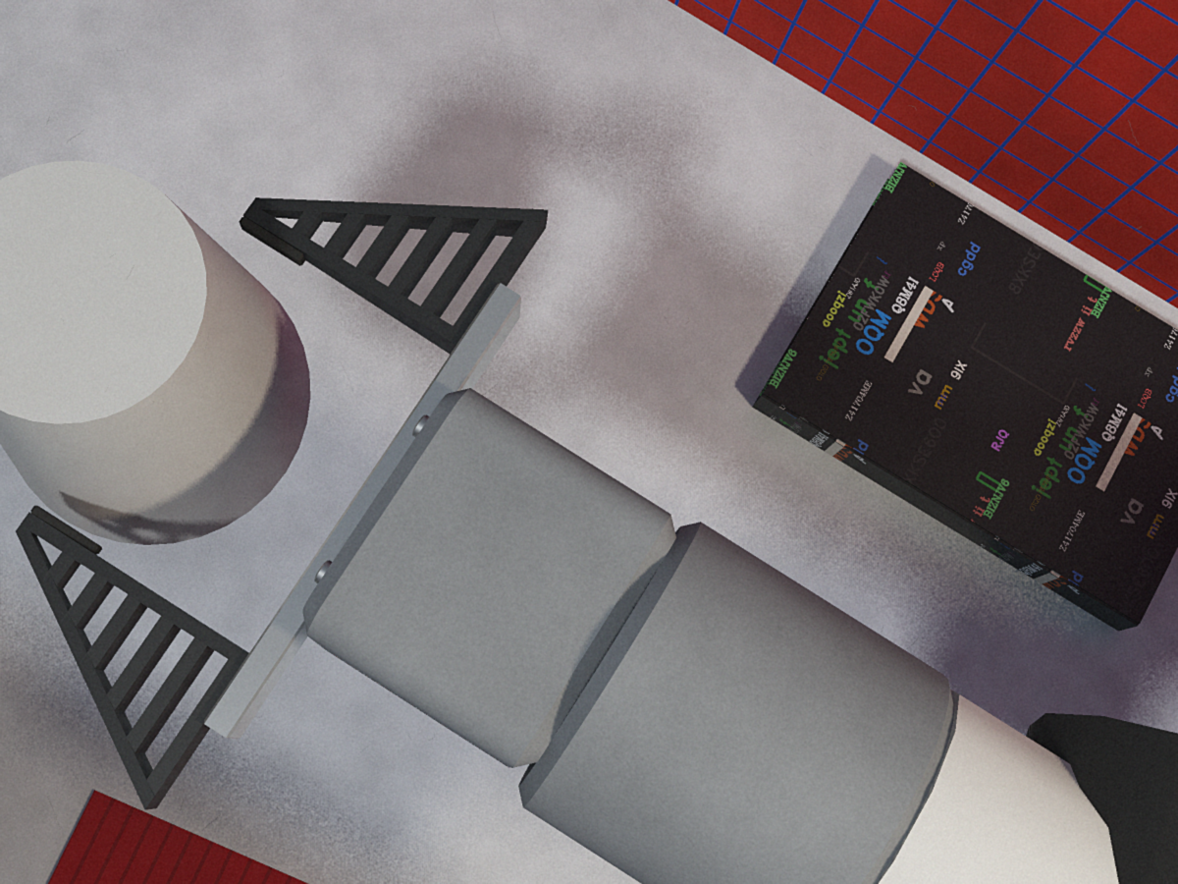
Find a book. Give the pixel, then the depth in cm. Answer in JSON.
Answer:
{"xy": [994, 396], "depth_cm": 66.1}

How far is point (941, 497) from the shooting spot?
649mm

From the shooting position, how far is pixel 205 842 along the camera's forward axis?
1.975 ft

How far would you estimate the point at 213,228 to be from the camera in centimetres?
65.8

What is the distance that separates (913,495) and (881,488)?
1.6 cm

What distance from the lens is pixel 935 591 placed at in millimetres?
659

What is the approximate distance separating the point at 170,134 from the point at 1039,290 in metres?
0.368

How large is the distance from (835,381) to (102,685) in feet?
1.304

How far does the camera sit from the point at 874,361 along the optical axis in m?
0.659

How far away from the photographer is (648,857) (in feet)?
0.999

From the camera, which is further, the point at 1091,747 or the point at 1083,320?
the point at 1083,320

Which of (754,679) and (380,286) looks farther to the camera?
(380,286)

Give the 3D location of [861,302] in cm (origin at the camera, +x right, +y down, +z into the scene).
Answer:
(11.3, -5.8, 66.4)

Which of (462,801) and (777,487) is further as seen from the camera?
(777,487)

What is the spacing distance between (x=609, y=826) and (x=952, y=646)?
1.245ft

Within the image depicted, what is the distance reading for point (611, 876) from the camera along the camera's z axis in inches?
24.33

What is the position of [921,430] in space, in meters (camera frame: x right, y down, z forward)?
(0.135, -0.005, 0.654)

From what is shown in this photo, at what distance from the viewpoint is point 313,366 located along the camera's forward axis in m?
0.650
